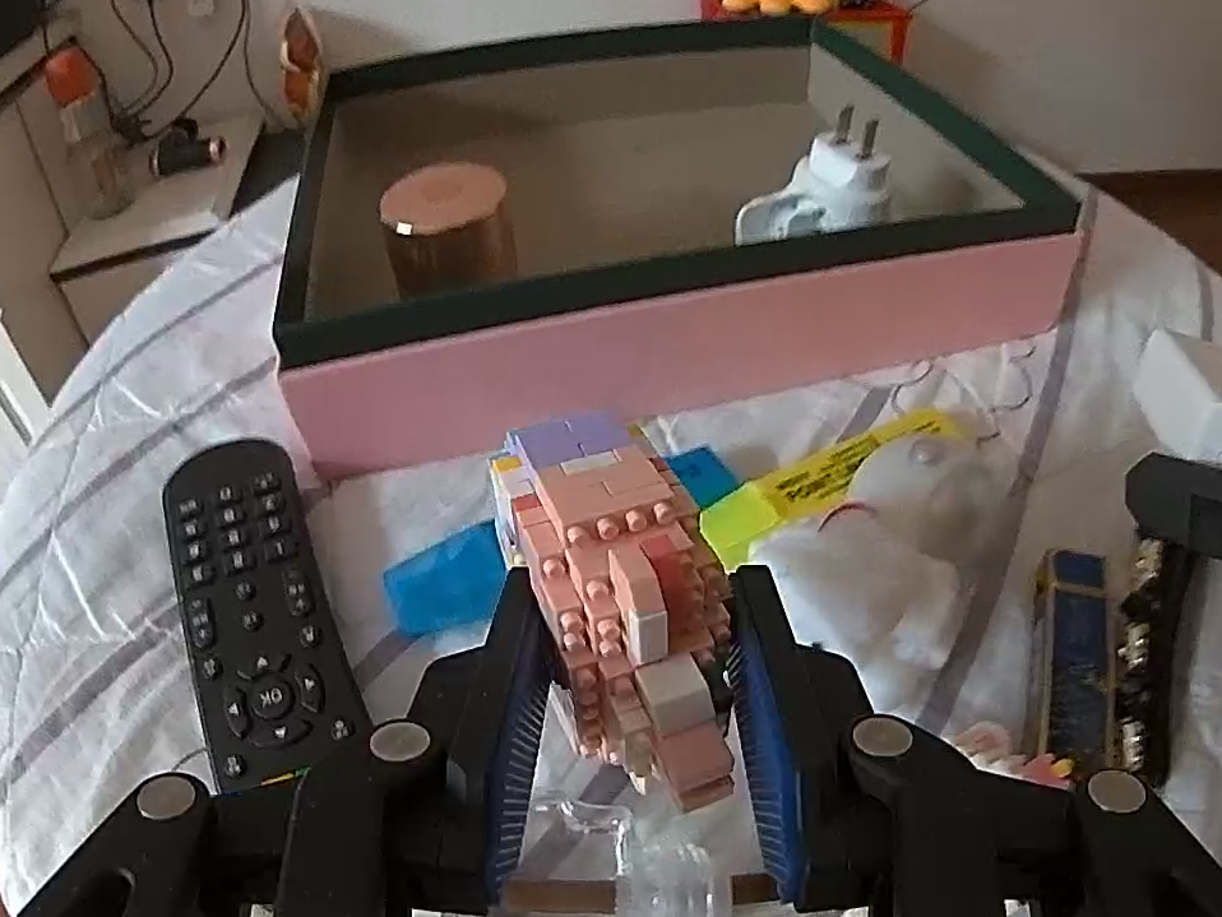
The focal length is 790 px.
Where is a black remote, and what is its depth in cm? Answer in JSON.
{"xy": [277, 693], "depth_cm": 16.7}
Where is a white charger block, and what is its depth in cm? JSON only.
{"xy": [1212, 404], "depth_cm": 13.8}
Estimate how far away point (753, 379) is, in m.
0.255
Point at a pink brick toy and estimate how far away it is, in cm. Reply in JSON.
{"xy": [588, 508], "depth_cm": 9.9}
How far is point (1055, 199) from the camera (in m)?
0.255
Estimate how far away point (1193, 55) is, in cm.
160.7
